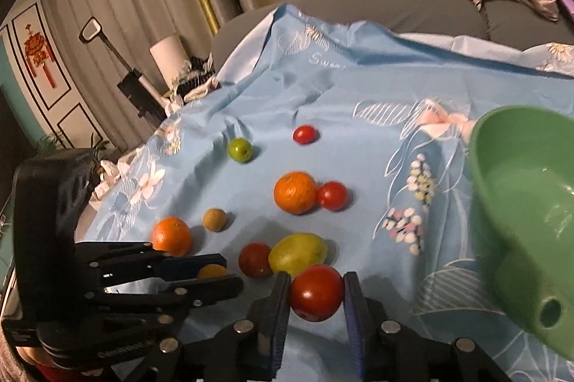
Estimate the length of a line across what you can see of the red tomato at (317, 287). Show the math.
Physical size ≈ 2.6 cm
Endpoints: (317, 264), (317, 321)
Apparent size = 321 − 264 = 57 px
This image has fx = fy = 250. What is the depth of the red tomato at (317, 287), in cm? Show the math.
Distance = focal length × physical size ÷ apparent size = 250 × 2.6 ÷ 57 = 11.4 cm
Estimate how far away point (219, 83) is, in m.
0.649
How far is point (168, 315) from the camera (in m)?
0.110
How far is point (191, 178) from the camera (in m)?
0.293
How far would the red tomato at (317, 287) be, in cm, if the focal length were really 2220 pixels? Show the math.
Distance = focal length × physical size ÷ apparent size = 2220 × 2.6 ÷ 57 = 101.3 cm
